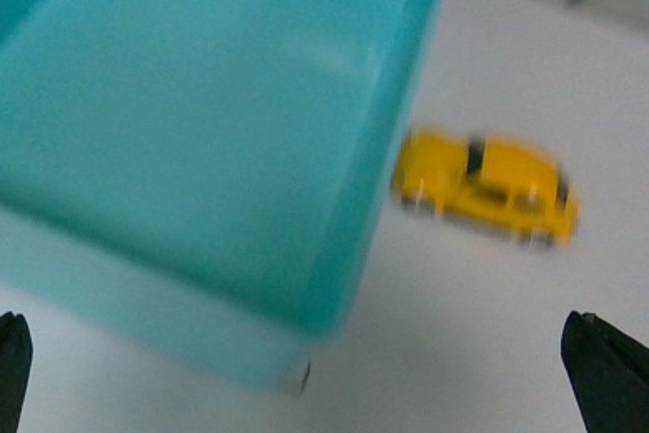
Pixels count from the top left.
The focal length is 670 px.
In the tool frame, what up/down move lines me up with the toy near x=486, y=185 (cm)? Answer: down by 11.1 centimetres
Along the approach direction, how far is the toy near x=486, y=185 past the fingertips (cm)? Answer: 22.7 centimetres
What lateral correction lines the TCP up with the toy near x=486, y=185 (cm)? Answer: right by 13.0 centimetres
